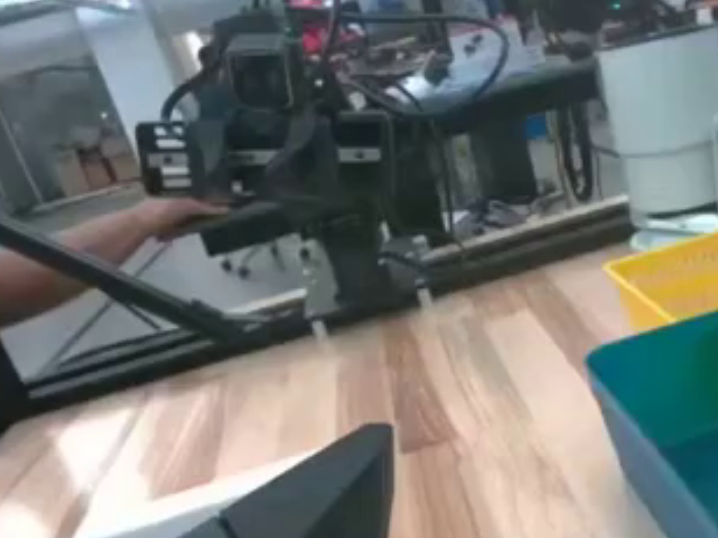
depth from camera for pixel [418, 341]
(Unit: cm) The camera is 66.3 cm from pixel [418, 341].
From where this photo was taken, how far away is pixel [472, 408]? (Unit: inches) 20.3 in, roughly.
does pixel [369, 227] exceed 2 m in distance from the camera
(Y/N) N
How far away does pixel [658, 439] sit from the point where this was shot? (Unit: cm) Depth: 39.2 cm.
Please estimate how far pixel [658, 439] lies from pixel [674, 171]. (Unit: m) About 0.330 m, straight-line.
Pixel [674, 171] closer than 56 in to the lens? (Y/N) Y
